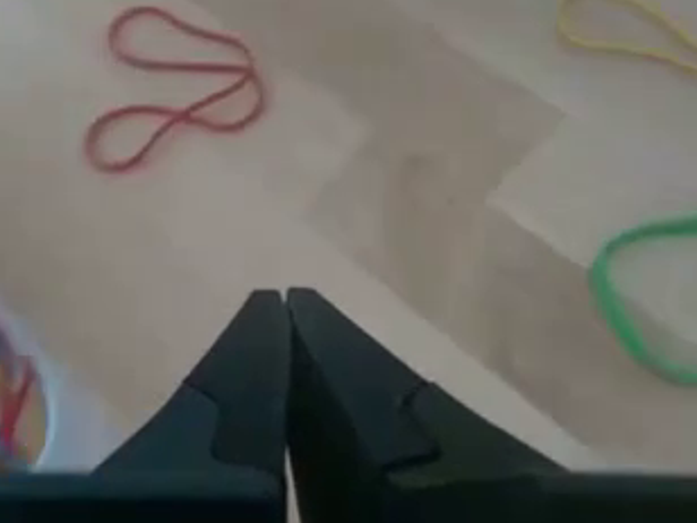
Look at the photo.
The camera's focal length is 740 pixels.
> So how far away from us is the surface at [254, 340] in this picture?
0.088 meters
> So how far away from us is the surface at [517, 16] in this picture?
0.307 meters
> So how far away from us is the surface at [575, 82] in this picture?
0.294 meters
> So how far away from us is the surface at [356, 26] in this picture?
0.308 meters
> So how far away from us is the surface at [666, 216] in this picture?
0.272 meters
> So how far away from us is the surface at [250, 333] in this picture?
0.090 meters
